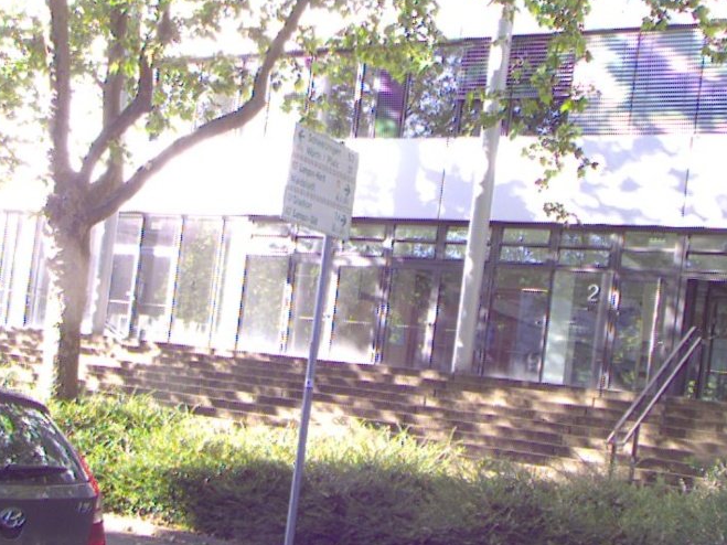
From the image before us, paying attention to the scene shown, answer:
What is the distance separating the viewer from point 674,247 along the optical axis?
2615cm

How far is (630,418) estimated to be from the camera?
16.2 m

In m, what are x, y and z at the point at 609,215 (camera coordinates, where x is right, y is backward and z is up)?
(4.75, -21.75, 1.02)

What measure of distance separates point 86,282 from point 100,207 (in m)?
0.83

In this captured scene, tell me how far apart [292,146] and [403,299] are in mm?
24532

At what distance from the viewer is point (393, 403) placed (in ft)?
57.9

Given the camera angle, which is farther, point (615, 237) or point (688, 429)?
point (615, 237)

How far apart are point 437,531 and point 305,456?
1.29 metres

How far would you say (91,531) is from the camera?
473cm

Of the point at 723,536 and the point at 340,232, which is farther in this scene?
the point at 340,232

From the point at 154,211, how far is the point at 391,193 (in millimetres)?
6480

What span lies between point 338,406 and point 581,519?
914 centimetres

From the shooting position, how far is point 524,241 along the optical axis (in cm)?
2774

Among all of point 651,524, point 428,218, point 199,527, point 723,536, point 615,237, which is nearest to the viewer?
point 723,536

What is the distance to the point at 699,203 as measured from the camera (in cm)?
2099

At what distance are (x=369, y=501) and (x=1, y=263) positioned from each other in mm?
22880

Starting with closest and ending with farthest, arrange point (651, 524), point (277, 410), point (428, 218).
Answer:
point (651, 524), point (277, 410), point (428, 218)

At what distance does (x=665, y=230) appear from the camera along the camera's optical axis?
844 inches

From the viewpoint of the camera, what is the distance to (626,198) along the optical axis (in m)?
21.7

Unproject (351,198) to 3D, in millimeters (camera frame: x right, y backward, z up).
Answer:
(-120, -9438, 598)

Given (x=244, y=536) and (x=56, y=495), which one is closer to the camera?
(x=56, y=495)

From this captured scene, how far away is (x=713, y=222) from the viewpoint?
68.3 ft

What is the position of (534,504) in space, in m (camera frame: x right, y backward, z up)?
(1.42, -9.09, -1.88)
